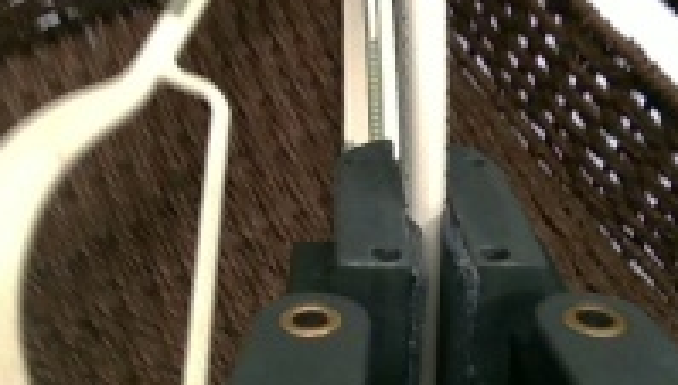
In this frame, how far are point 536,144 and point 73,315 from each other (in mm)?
187

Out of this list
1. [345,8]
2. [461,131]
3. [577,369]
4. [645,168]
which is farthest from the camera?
[345,8]

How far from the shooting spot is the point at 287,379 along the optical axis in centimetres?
6.5

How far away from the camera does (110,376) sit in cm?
24.8

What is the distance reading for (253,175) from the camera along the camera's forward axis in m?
0.290

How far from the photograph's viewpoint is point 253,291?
0.265m

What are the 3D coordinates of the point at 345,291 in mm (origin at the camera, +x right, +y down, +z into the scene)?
(1, 11, 81)

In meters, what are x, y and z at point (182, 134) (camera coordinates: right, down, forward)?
(-0.063, -0.024, 0.297)

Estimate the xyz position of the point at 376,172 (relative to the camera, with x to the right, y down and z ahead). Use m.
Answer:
(0.005, -0.003, 0.103)

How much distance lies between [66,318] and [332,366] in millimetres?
214

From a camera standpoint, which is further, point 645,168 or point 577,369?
point 645,168

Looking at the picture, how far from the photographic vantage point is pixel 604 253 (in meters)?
0.276

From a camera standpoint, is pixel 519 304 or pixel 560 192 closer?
pixel 519 304

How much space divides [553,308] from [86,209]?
0.771 feet

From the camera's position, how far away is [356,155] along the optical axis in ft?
0.370

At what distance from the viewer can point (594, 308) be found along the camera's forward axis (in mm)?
75

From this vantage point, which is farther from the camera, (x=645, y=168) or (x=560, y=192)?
(x=560, y=192)

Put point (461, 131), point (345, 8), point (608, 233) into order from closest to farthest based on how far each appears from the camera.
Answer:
point (608, 233)
point (461, 131)
point (345, 8)

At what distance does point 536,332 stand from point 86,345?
21.2 cm

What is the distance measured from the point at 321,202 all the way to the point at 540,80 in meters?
0.096

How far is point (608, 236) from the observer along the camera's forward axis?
28.1 centimetres

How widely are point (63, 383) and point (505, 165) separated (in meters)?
0.182

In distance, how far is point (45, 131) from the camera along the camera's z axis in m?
0.218
